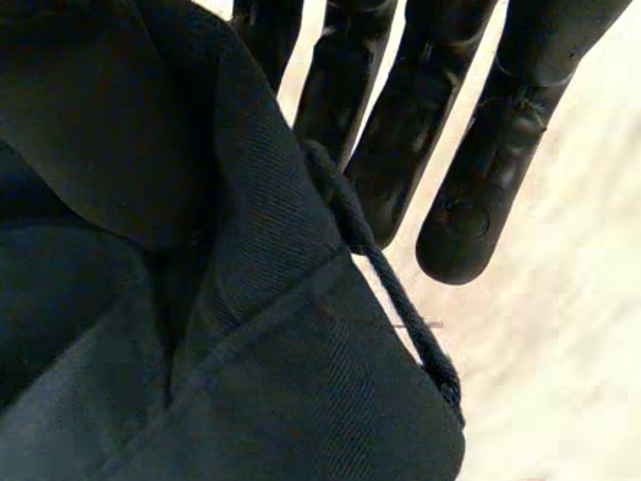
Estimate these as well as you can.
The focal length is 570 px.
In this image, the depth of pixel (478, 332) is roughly 67.4 cm.
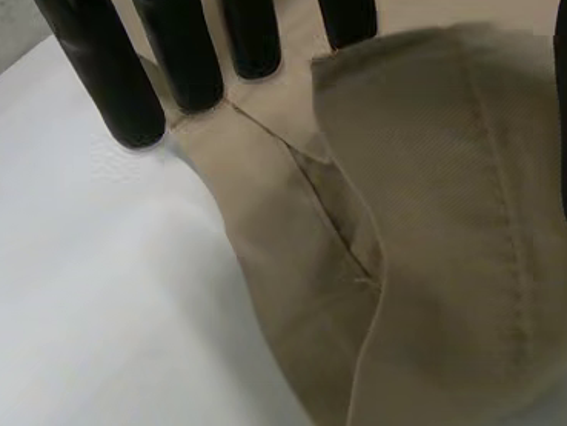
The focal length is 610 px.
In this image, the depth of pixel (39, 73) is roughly 55.8 cm.
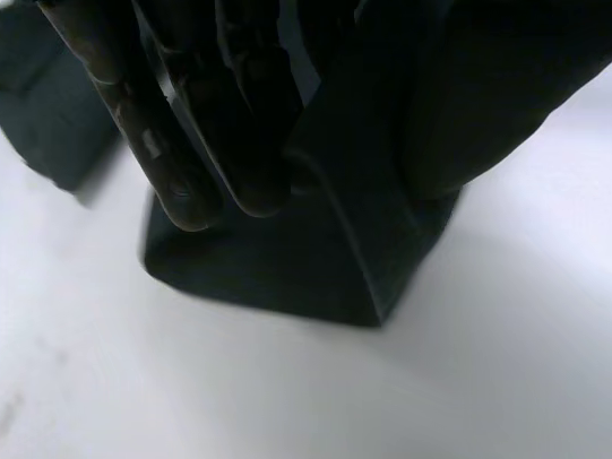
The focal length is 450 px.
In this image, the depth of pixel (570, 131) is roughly 19.2 cm.
